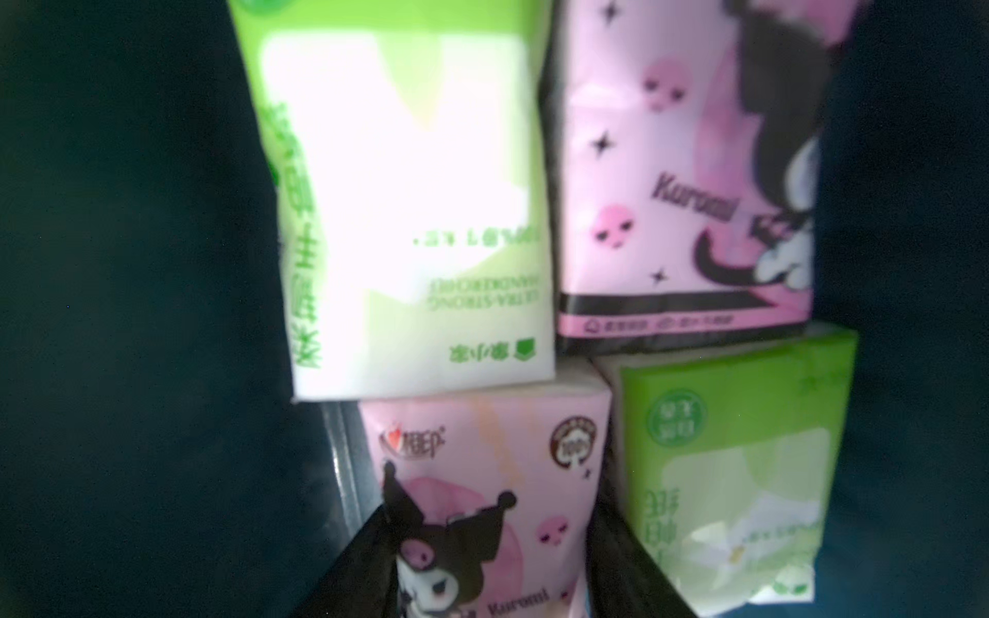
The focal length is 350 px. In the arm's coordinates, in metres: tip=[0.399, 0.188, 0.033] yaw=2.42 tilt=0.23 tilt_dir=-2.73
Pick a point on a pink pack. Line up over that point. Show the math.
Pink pack: pixel (688, 86)
Where the gripper would land: (491, 513)
Error right in the image ≈ 0.028 m
Error up in the image ≈ 0.091 m
Image right, in the arm's axes = (cos(yaw), sin(yaw)) = (cos(2.42), sin(2.42)) = (-0.751, 0.661)
Image up, in the arm's axes = (-sin(yaw), cos(yaw)) = (-0.661, -0.751)
Move = error right × image right + error up × image up = 0.028 × (-0.751, 0.661) + 0.091 × (-0.661, -0.751) = (-0.081, -0.050) m
Goal = tip + move = (0.399, 0.188) + (-0.081, -0.050) = (0.318, 0.138) m
Distance to move = √((-0.081)² + (-0.050)²) = 0.095 m
Lined up before moving (within 0.02 m)? 0.095 ≥ 0.02, so no
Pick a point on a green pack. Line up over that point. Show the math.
Green pack: pixel (729, 419)
Where the gripper would land: (491, 513)
Error right in the image ≈ 0.046 m
Error up in the image ≈ 0.036 m
Image right, in the arm's axes = (cos(yaw), sin(yaw)) = (cos(2.42), sin(2.42)) = (-0.751, 0.661)
Image up, in the arm's axes = (-sin(yaw), cos(yaw)) = (-0.661, -0.751)
Move = error right × image right + error up × image up = 0.046 × (-0.751, 0.661) + 0.036 × (-0.661, -0.751) = (-0.058, 0.003) m
Goal = tip + move = (0.399, 0.188) + (-0.058, 0.003) = (0.341, 0.191) m
Distance to move = √((-0.058)² + 0.003²) = 0.058 m
Lined up before moving (within 0.02 m)? 0.058 ≥ 0.02, so no
